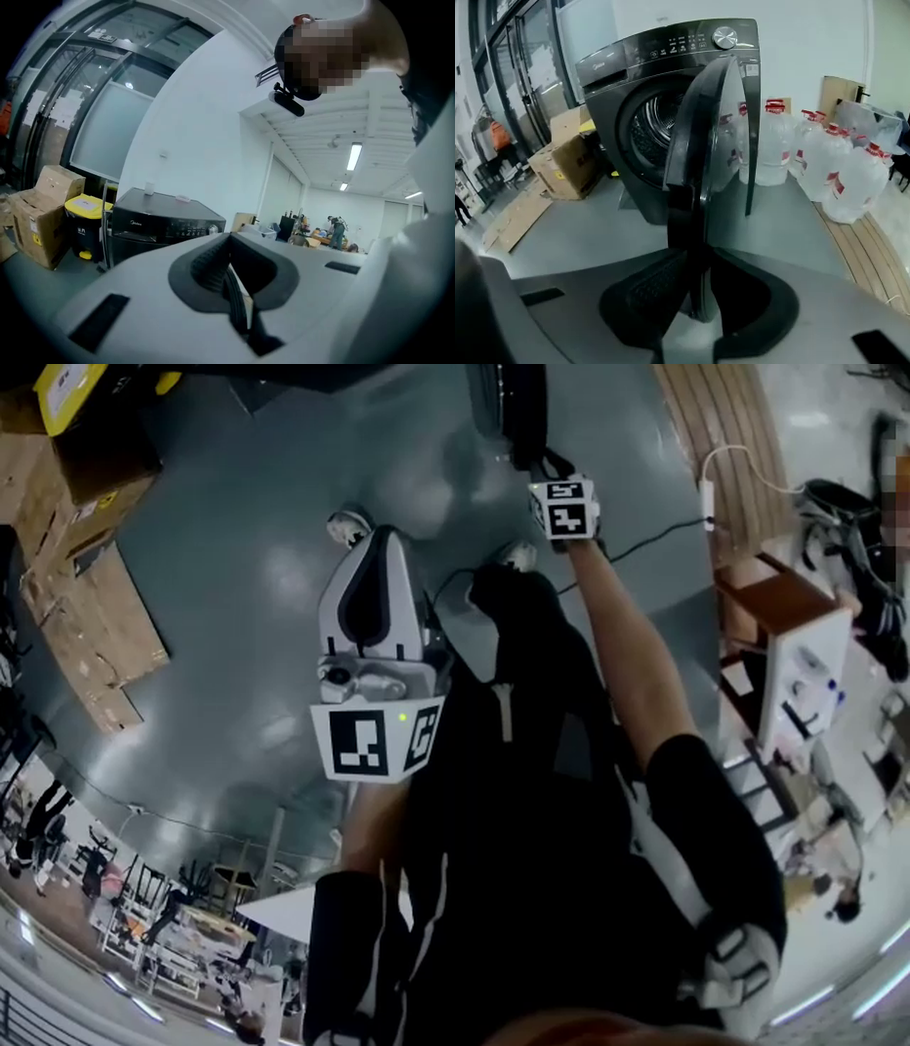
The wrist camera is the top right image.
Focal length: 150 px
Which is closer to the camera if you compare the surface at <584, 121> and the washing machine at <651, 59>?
The washing machine at <651, 59>.
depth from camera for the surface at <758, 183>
87.4 centimetres or so.
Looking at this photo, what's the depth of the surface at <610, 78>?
Depth: 37.0 centimetres.
